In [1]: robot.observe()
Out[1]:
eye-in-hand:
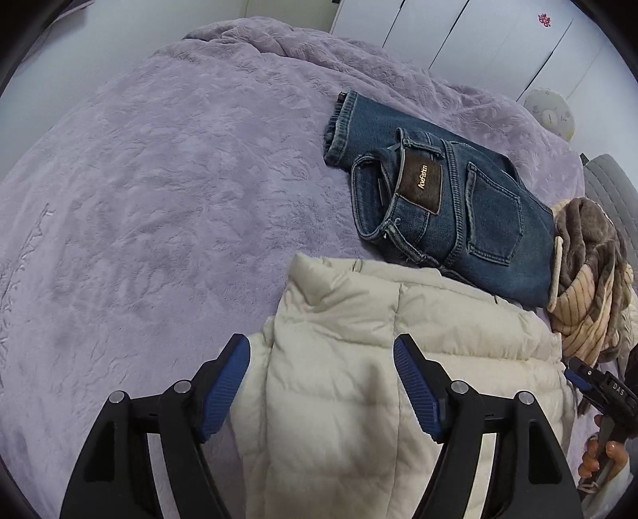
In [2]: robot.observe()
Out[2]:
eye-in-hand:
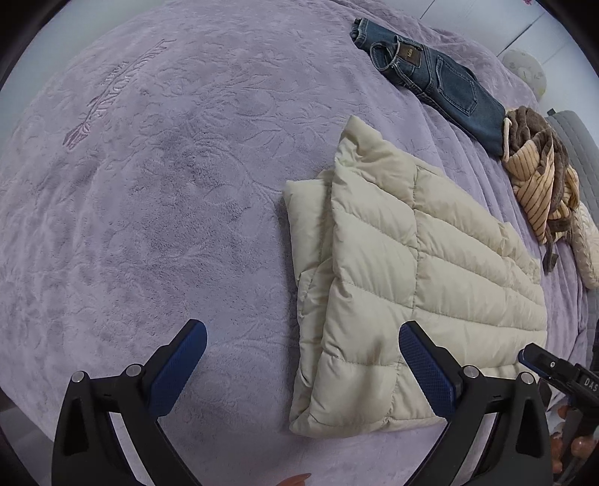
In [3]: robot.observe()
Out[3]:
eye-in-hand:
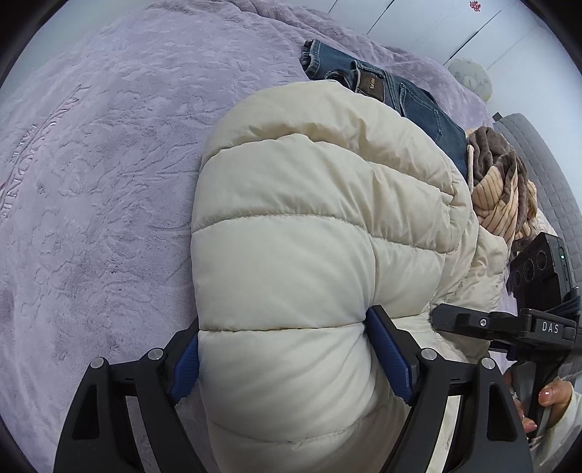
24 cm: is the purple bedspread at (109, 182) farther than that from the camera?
No
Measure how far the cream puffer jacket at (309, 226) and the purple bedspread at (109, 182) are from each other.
15.7 cm
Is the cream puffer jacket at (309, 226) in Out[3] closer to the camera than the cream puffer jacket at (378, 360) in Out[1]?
Yes
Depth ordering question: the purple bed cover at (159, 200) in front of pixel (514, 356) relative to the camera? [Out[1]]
No
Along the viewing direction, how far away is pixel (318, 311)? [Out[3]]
8.5 cm
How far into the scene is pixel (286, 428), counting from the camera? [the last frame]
6.6 cm
